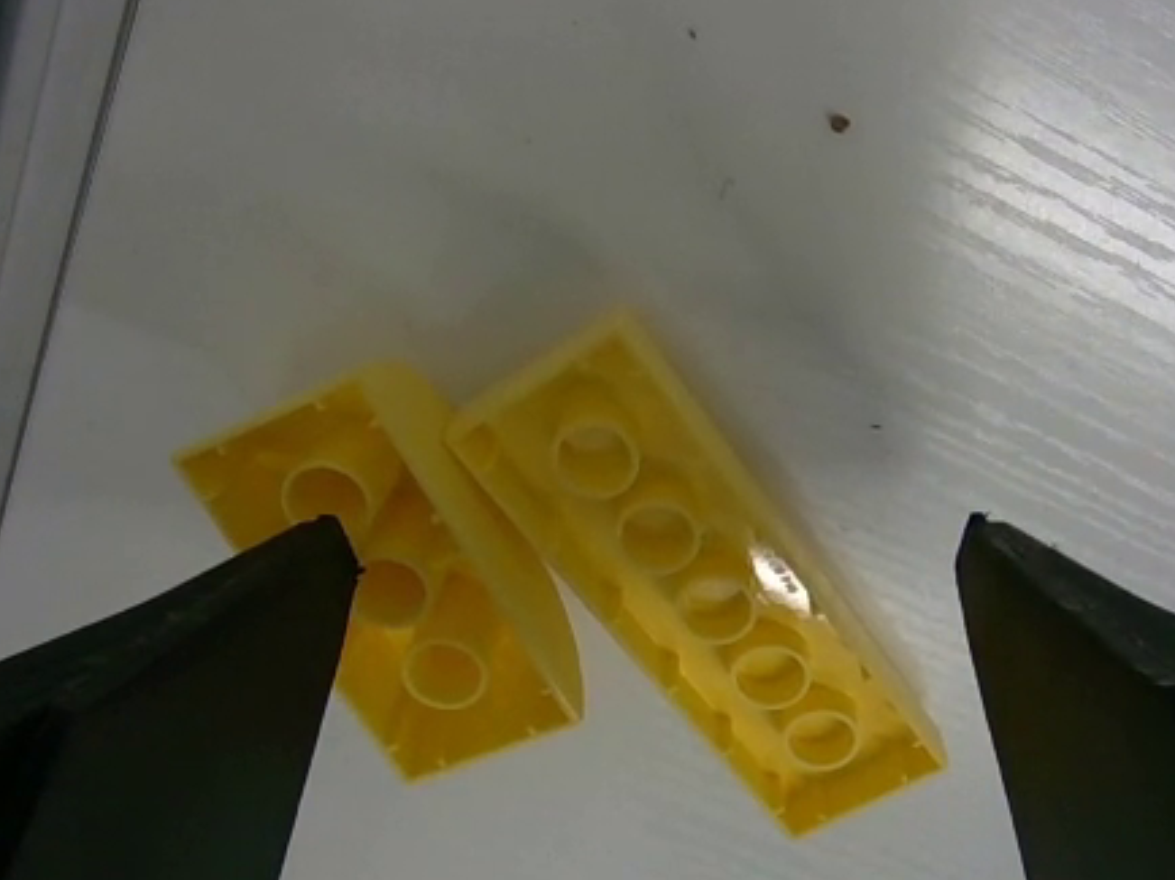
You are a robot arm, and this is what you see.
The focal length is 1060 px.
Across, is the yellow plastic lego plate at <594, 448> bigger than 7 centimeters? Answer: No
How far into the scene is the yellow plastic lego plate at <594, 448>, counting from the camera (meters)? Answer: Depth: 0.154 meters.
